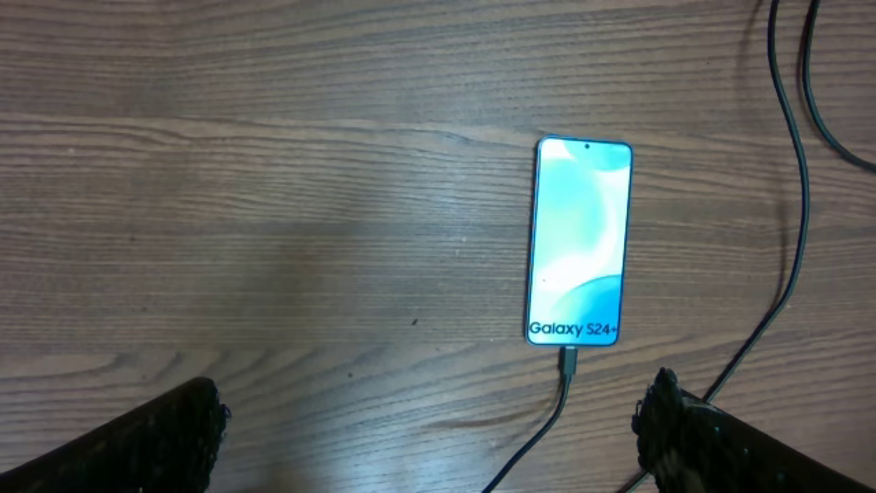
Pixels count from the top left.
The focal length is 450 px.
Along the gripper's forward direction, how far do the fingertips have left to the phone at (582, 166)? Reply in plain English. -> The approach-axis offset between the TCP and the phone at (582, 166) is 256 millimeters.
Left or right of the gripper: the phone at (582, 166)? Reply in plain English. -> Relative to the end effector, the phone at (582, 166) falls on the right.
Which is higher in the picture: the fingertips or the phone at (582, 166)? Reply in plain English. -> In the picture, the phone at (582, 166) appears higher than the fingertips.
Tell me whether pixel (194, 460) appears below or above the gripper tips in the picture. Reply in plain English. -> Pixel (194, 460) appears below the gripper tips in the picture.
